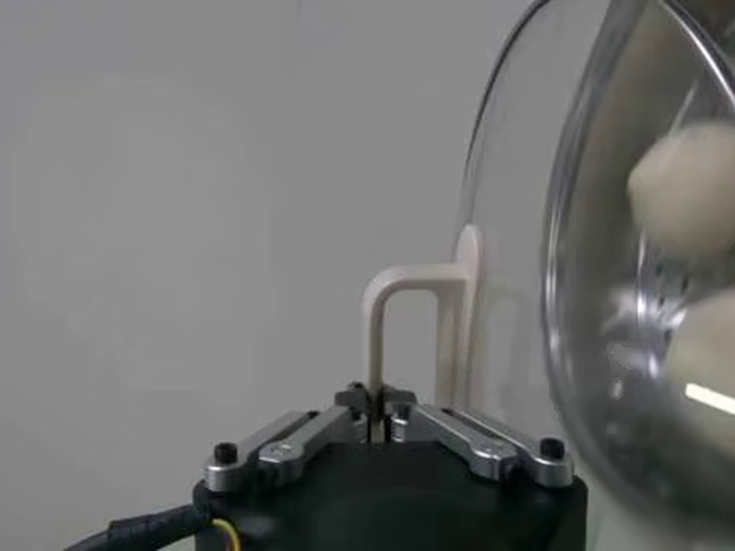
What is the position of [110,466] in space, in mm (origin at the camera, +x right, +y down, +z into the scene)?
(-325, 240, 600)

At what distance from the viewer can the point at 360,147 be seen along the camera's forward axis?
54.3 centimetres

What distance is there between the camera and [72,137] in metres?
0.55

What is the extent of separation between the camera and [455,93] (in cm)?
53.4

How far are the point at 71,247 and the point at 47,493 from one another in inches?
12.63

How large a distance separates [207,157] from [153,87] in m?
0.10

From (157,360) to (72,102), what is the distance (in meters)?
0.31

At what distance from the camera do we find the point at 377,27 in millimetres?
522

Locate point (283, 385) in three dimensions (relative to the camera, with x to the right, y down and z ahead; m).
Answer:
(-0.101, 0.131, 0.585)

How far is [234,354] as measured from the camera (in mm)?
581

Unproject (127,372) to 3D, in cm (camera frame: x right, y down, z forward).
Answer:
(-29.3, 11.8, 58.5)

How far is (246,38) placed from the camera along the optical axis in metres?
0.53

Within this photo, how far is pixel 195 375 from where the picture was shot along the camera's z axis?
585 mm

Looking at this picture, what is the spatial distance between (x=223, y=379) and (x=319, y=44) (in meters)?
0.40

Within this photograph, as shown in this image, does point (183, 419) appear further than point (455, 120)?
Yes

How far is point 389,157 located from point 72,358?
0.45 metres

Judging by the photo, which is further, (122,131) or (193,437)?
(193,437)

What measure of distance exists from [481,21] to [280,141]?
0.24 metres

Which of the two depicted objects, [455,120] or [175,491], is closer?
[455,120]

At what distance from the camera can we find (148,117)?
1.787 feet

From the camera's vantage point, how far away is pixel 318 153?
545 millimetres
